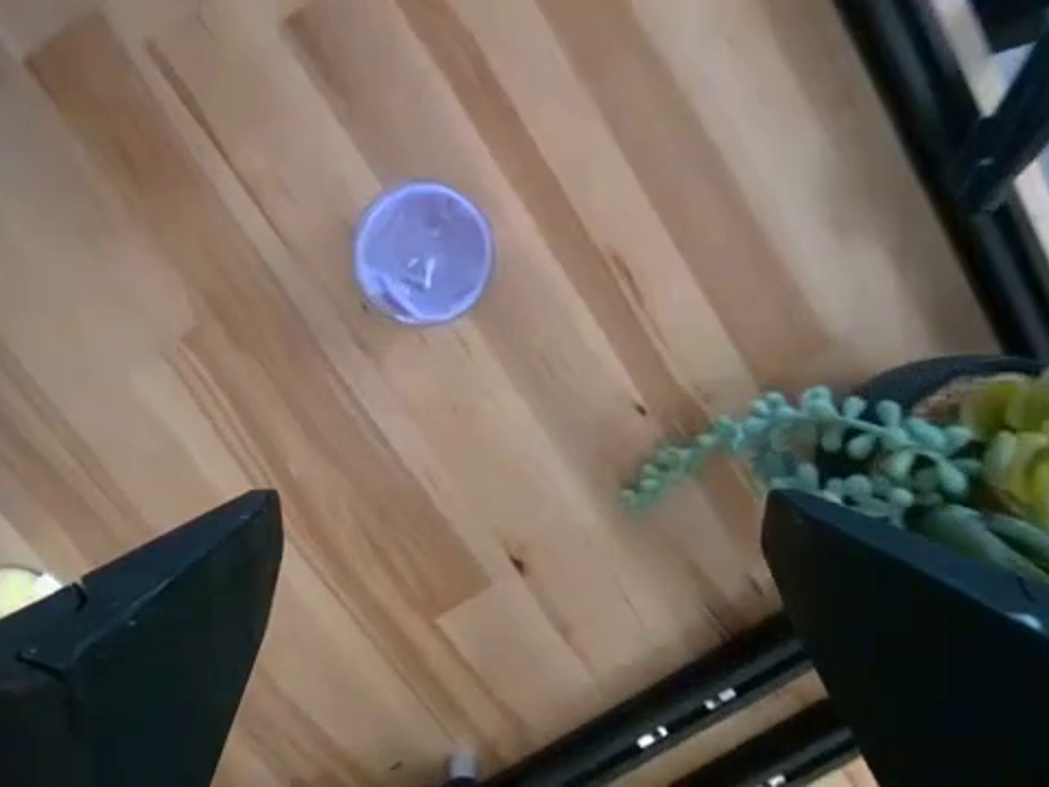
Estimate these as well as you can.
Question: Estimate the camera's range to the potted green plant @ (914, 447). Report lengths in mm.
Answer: I'd estimate 240 mm.

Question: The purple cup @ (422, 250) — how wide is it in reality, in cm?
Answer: 5.1 cm

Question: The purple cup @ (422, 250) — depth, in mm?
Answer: Looks like 258 mm.

